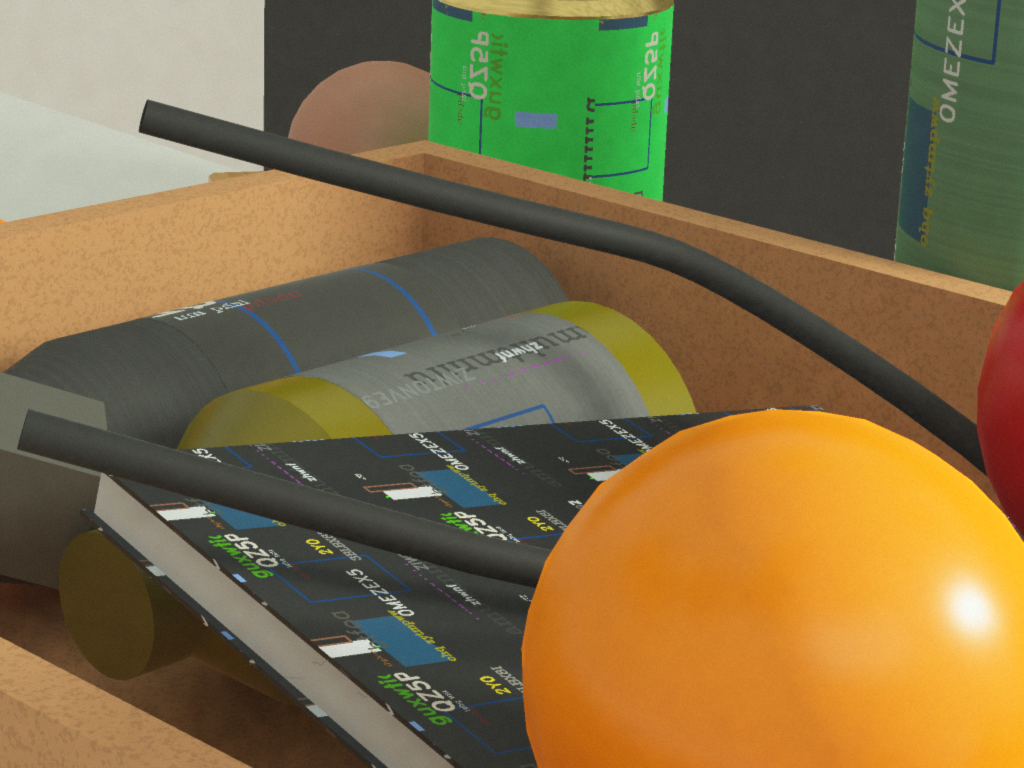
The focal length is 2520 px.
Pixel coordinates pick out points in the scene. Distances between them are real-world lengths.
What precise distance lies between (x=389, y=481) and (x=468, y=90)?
29.9 centimetres

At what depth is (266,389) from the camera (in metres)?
0.517

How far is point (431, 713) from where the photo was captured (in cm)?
39.1

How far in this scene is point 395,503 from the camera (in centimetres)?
46.6

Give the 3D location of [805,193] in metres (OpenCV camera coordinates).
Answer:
(0.351, -0.228, 3.009)

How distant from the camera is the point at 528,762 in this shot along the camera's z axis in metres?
0.383

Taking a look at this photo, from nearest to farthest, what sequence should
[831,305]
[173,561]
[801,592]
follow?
[801,592] → [173,561] → [831,305]

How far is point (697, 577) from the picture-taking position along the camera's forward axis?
32.4 centimetres

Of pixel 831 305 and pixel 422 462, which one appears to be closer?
pixel 422 462

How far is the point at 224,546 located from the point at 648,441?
126mm

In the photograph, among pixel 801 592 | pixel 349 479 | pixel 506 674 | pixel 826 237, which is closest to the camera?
pixel 801 592

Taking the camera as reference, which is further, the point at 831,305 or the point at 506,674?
the point at 831,305

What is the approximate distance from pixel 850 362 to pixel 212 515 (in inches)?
5.85

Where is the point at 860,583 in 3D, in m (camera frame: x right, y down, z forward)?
(0.044, 0.025, 0.321)

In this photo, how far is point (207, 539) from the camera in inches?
17.02

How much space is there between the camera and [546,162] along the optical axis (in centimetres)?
75.2

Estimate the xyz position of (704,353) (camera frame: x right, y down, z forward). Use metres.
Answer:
(0.049, -0.008, 0.646)

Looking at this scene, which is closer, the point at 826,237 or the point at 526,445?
the point at 526,445

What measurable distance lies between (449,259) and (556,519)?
179 millimetres

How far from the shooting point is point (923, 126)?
607 mm

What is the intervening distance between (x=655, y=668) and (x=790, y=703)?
1.8 centimetres

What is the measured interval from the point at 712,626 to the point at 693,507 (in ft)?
0.058

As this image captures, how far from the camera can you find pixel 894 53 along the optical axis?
9.588 ft
